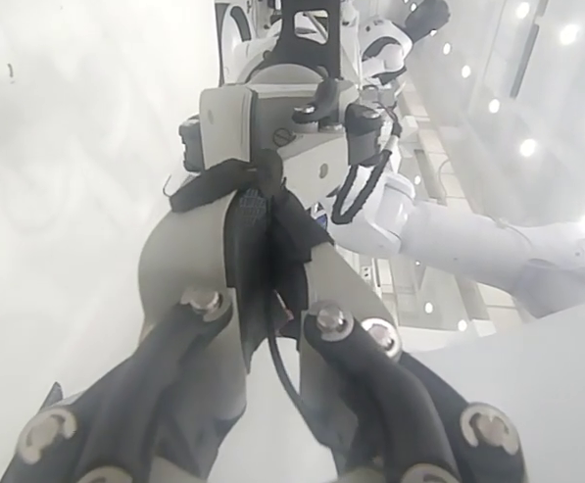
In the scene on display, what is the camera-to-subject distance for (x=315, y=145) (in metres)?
0.146

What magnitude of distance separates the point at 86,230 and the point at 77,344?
0.308 ft

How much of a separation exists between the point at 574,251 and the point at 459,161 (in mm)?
5783

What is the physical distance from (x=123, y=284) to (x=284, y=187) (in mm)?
356

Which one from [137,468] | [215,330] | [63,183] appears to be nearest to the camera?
[137,468]

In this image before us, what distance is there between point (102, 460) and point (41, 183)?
0.283 m

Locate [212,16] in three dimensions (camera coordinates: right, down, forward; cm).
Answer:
(-13.2, -37.0, 67.7)

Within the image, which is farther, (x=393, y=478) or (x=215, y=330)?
(x=215, y=330)

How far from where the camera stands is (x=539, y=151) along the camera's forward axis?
5031 mm

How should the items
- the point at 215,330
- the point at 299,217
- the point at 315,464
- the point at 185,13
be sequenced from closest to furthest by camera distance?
the point at 215,330 → the point at 299,217 → the point at 315,464 → the point at 185,13

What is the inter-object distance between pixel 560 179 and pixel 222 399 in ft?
18.295

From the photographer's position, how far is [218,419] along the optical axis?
98mm

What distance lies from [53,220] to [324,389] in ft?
0.966

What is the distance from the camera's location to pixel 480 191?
550.0cm

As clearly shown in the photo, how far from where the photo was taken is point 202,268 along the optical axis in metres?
0.106

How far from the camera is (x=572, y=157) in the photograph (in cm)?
466.0

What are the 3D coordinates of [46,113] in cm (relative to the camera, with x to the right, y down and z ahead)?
(-17.3, -9.1, 29.4)

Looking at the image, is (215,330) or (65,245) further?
(65,245)

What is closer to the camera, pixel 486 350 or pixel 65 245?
pixel 65 245

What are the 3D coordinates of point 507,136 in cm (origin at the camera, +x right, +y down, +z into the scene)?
(266.8, -134.4, 545.4)

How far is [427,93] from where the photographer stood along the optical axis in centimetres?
626.5

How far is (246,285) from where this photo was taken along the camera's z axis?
0.115 meters

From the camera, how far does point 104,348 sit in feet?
1.337
